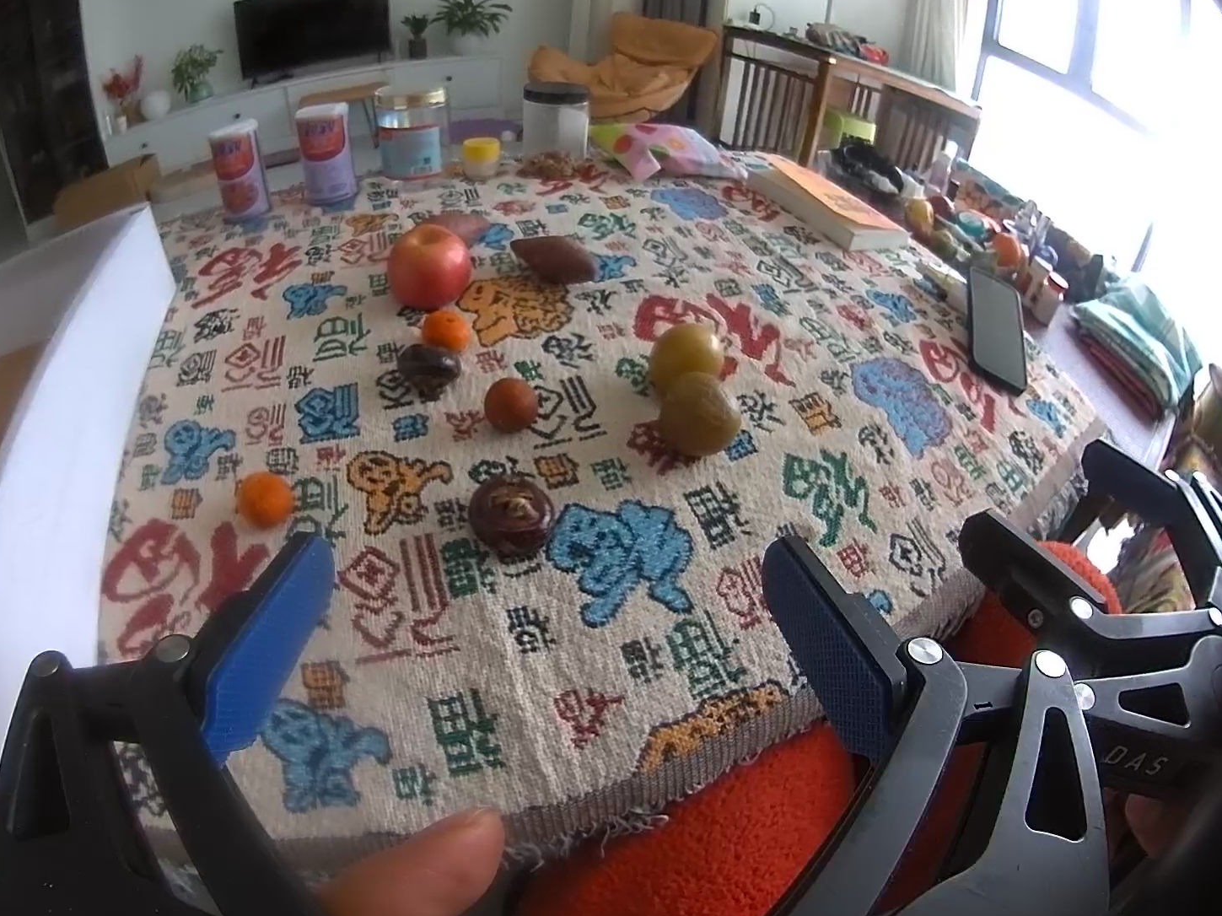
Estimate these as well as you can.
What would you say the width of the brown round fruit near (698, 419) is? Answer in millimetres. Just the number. 45
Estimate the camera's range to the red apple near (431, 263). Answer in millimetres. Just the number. 368
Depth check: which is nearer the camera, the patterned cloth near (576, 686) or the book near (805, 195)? patterned cloth
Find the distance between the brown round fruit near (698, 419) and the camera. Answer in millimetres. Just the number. 272
